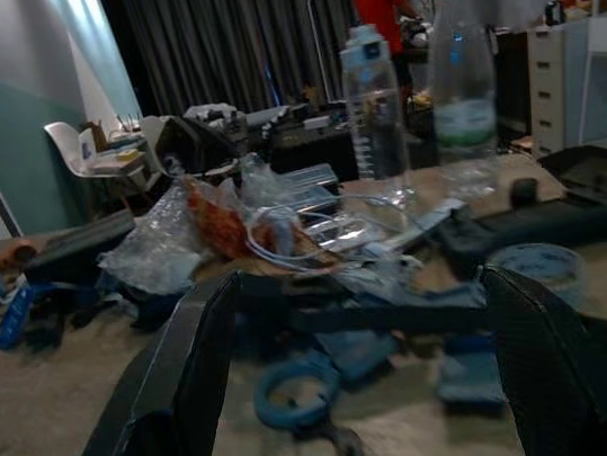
[request] At what distance from the camera does the bag located at column 207, row 228 appear, in inches?
[reply] 17.1 in
[request] Camera distance of the spot at pixel column 190, row 390, in inches?
[reply] 2.9 in
[request] What is the distance between the camera and the spot at pixel column 21, row 354, in inches?
[reply] 17.4 in
